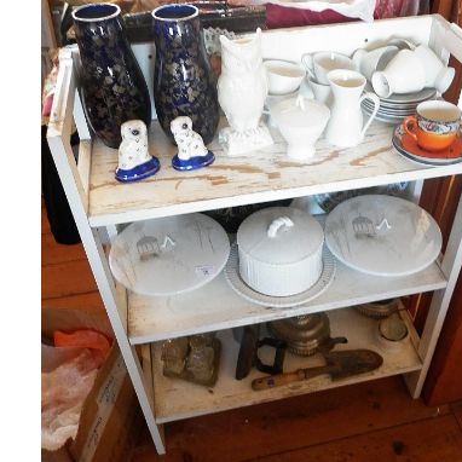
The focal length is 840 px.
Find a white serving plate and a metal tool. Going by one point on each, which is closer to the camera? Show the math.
White serving plate: pixel (169, 254), depth: about 169.5 cm
Metal tool: pixel (331, 368), depth: about 191.2 cm
Depths: 169.5 < 191.2
Closer: white serving plate
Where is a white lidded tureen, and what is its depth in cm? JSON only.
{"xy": [279, 250], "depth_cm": 164.3}
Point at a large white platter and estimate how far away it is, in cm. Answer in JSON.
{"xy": [382, 235], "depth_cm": 175.8}
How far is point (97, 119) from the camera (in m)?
1.49
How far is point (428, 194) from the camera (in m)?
1.94
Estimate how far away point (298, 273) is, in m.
1.65
